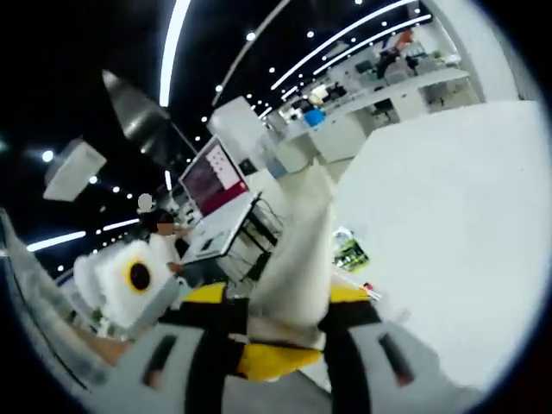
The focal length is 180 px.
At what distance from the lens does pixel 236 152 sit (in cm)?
467.5

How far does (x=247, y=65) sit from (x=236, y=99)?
1231 millimetres

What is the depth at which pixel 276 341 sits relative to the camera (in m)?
0.075

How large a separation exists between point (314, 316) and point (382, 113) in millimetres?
3468

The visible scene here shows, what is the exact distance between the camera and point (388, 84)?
7.310 feet

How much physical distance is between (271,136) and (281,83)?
2.668m

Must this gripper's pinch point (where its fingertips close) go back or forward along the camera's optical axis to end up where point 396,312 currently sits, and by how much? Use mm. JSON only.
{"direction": "forward", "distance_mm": 82}

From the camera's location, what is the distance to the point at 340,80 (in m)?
4.198

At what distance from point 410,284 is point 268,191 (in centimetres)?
196.8

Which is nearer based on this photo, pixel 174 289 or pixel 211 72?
pixel 174 289

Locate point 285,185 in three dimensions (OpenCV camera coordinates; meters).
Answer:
(0.177, -0.402, 3.654)

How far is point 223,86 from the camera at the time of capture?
3390 mm

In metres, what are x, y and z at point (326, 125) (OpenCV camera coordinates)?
(0.789, -1.263, 2.573)

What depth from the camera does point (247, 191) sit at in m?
0.600

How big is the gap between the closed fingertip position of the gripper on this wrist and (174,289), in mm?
109

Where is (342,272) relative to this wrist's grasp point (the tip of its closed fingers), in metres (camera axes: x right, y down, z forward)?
(0.135, 0.093, 0.233)

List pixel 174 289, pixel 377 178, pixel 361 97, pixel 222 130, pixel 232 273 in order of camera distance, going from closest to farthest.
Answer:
pixel 174 289 → pixel 377 178 → pixel 232 273 → pixel 361 97 → pixel 222 130

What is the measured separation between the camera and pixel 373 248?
0.355m

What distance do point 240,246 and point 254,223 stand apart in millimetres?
1125

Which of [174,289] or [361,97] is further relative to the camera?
[361,97]

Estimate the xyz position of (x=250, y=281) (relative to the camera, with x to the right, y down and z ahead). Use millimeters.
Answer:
(-269, 795, 1762)

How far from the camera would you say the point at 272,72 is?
4.175 meters

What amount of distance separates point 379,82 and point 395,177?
3.173m

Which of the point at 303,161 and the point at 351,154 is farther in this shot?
the point at 303,161

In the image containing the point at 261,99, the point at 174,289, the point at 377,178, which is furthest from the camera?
the point at 261,99

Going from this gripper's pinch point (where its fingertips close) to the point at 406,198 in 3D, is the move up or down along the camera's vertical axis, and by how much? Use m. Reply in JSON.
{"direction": "up", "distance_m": 0.074}

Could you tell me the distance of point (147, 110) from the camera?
1.131ft
